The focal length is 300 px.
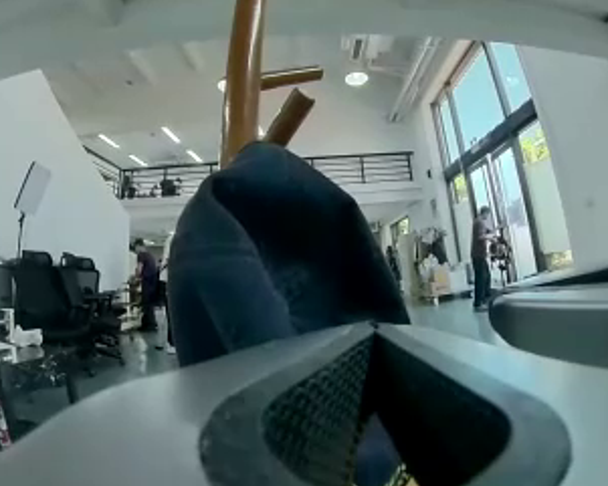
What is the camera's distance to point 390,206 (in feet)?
17.791

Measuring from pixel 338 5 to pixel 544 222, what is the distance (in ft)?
12.098

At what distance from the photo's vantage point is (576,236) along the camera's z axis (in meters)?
2.546

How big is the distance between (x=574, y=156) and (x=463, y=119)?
2.548 metres

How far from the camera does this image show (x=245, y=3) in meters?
0.248

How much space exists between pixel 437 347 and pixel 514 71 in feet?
14.827

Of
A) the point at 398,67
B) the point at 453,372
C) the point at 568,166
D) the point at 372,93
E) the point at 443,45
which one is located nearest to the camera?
the point at 453,372

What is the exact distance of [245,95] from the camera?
24.0 cm

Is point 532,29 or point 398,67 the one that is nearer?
point 532,29

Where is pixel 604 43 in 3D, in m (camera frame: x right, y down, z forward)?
(2.471, -1.569, 1.379)

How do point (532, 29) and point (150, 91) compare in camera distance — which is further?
point (150, 91)

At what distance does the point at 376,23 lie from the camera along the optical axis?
1497mm

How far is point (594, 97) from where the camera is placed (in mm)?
1814

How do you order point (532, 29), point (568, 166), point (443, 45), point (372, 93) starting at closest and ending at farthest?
point (532, 29)
point (568, 166)
point (443, 45)
point (372, 93)

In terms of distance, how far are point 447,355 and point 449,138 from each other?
5634 mm

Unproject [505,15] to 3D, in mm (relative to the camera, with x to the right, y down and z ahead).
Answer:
(1348, -1540, 1396)

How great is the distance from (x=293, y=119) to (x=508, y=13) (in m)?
2.354

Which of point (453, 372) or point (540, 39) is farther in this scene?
point (540, 39)

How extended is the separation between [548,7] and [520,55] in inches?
58.70

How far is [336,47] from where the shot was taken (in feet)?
13.825

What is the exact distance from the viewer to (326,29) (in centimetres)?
156.3

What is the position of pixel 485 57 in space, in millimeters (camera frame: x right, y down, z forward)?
(2633, -2698, 3391)

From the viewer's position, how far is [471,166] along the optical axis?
4401 mm
